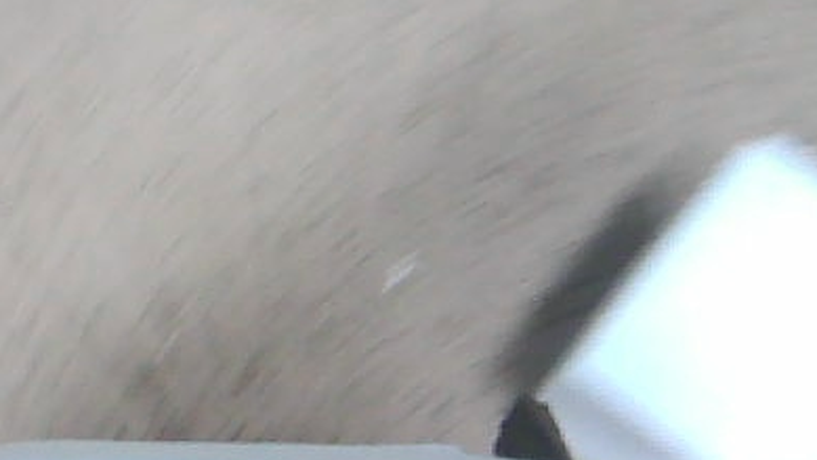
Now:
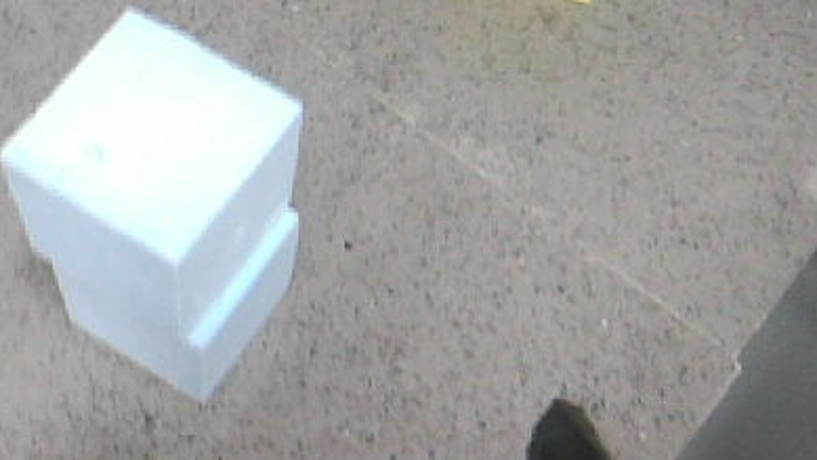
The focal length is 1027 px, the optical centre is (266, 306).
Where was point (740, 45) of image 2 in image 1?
out of view
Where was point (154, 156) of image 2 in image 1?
out of view
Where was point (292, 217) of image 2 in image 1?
out of view
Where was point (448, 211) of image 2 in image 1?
out of view
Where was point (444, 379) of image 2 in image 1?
out of view
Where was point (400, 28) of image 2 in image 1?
out of view
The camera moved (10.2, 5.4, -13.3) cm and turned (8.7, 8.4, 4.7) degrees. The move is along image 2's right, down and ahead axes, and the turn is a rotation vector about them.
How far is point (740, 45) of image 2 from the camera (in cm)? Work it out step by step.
Match in image 1: out of view, so can't triangulate
Depth by eye ~ 44.8 cm
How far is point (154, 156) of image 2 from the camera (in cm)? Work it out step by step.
Match in image 1: out of view, so can't triangulate
Depth by eye ~ 27.4 cm
